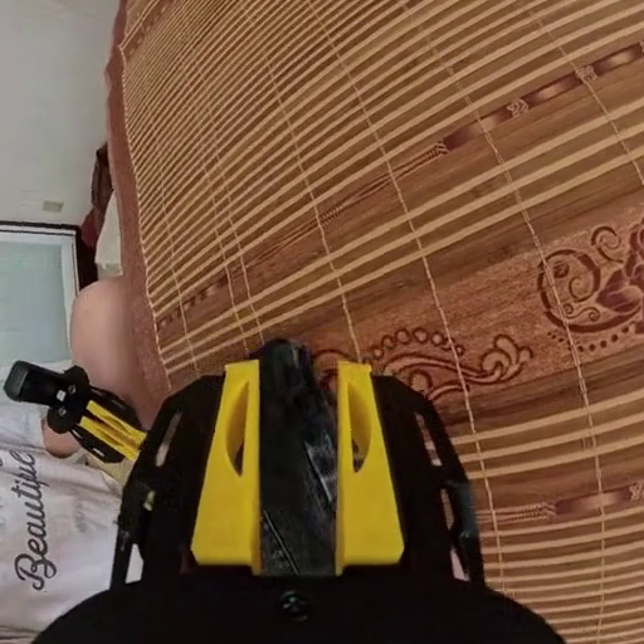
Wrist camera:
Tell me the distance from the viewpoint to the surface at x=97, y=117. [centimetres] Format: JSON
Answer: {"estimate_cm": 130.0}
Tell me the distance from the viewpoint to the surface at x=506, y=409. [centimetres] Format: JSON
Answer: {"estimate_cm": 19.3}
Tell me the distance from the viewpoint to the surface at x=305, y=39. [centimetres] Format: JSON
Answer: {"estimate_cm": 26.4}
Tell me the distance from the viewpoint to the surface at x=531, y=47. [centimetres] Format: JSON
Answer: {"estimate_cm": 16.5}
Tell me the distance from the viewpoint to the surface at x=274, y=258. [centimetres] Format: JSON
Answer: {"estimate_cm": 29.7}
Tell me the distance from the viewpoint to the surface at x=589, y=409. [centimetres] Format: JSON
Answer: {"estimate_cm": 16.6}
